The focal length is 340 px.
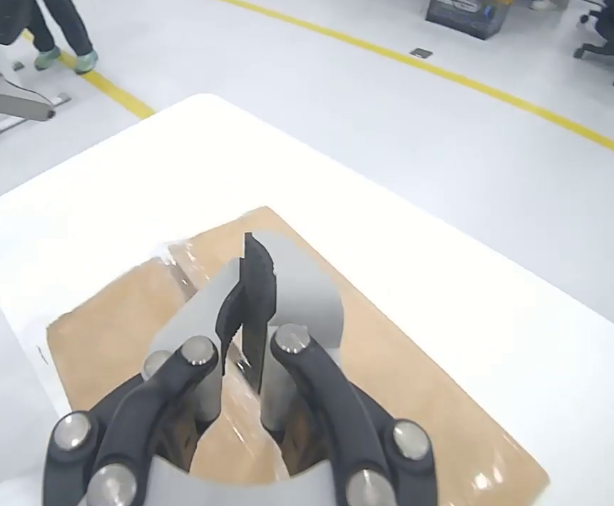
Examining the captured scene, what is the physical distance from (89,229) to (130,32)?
101.42 inches

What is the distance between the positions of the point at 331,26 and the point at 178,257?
2714 millimetres

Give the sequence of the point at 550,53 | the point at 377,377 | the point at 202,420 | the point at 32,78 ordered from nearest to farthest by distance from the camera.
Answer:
1. the point at 202,420
2. the point at 377,377
3. the point at 32,78
4. the point at 550,53

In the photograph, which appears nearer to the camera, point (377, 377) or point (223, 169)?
point (377, 377)

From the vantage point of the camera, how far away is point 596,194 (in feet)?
5.303

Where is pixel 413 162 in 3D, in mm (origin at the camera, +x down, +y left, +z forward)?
(-405, -472, 1641)

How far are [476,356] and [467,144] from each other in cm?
154.9

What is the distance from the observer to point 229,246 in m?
0.320

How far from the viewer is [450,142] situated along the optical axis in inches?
68.84

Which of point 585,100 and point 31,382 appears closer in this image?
point 31,382

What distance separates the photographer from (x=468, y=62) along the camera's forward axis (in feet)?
7.421

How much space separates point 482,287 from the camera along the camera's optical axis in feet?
1.690

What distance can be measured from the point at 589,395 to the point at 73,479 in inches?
21.66

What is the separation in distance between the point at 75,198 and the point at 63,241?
0.101 meters

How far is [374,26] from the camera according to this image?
250.7 cm

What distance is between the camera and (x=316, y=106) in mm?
1852

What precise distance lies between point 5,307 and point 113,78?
2043 millimetres

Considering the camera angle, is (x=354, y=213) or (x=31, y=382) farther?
(x=31, y=382)

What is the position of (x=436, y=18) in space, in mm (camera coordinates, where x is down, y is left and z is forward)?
(-1688, -926, 2578)

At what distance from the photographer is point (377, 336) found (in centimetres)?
28.0

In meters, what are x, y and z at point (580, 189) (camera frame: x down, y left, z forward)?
(-0.278, -1.197, 1.630)

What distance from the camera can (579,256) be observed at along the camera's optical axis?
4.585 ft

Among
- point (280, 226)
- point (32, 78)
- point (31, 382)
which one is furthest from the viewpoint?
point (32, 78)
